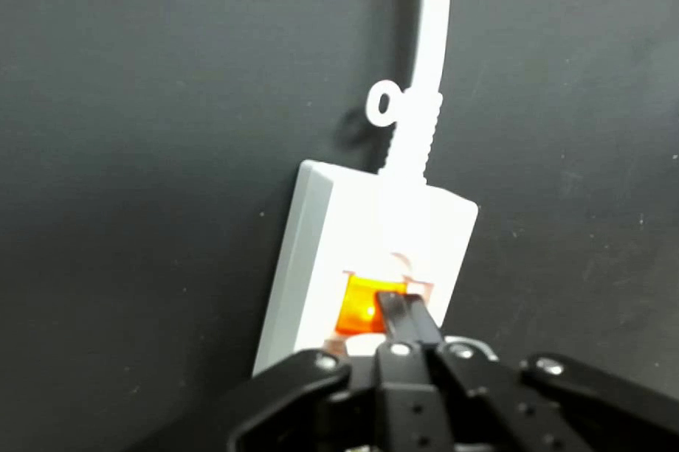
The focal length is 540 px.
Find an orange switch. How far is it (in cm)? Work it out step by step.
Position in the image: (361, 315)
Endpoints: (364, 332), (378, 281)
Apparent size = √((378 − 364)² + (332 − 281)²) = 53 px
True size ≈ 1.7 cm
Depth = focal length × true size / apparent size = 540 × 1.7 / 53 = 17.3 cm
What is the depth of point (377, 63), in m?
0.18
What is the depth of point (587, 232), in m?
0.23
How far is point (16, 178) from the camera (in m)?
0.16
